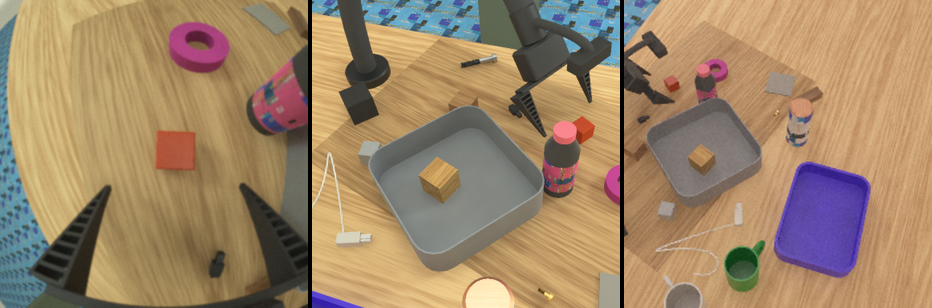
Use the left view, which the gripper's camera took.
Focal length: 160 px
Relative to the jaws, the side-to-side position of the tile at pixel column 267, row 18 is 159mm to the right.
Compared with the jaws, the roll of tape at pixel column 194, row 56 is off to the right.
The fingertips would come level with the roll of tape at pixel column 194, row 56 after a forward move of 70mm.
